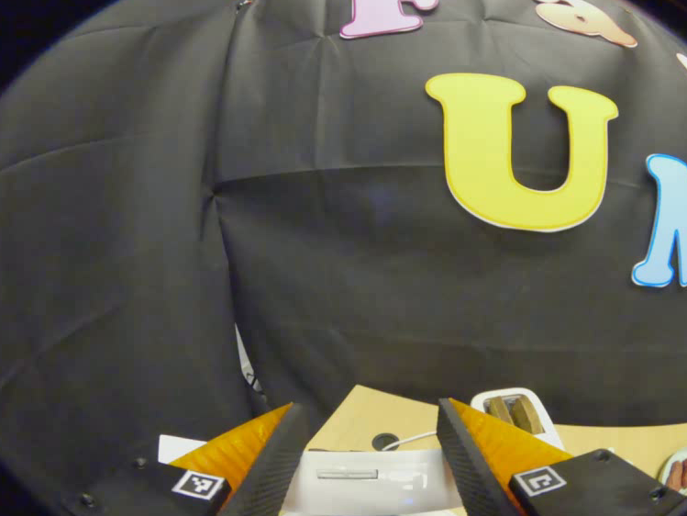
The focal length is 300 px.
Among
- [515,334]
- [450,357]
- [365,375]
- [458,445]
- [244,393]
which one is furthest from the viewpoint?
[244,393]

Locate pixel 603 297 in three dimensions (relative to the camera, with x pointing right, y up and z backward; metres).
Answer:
(0.526, -0.077, -0.417)

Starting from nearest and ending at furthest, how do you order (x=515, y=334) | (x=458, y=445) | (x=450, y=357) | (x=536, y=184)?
(x=458, y=445), (x=536, y=184), (x=515, y=334), (x=450, y=357)

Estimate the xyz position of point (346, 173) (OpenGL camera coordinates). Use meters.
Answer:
(0.003, 0.200, -0.585)

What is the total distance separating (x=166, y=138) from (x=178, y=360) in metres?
0.644

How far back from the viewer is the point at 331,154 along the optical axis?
58.8 cm

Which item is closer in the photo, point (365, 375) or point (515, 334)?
point (515, 334)

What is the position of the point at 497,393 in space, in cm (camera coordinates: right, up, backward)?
(27.1, -27.0, -41.5)

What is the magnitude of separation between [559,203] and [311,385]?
0.813 m

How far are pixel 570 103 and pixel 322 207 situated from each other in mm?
576

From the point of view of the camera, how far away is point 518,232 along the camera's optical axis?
475 mm

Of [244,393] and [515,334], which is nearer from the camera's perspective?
[515,334]

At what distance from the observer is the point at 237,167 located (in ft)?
2.241

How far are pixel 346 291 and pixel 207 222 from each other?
1.385 feet

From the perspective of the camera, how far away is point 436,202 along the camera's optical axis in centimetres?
53.0

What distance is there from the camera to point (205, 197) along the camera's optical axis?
2.305 feet

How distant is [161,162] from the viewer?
57.3 centimetres

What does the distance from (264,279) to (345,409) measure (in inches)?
16.54

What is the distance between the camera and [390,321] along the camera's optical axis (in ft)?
2.048

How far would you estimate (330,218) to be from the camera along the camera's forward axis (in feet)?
2.051

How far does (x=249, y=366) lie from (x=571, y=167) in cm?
107.4

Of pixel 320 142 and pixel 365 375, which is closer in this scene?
pixel 320 142

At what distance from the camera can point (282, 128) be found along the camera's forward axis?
0.614 metres
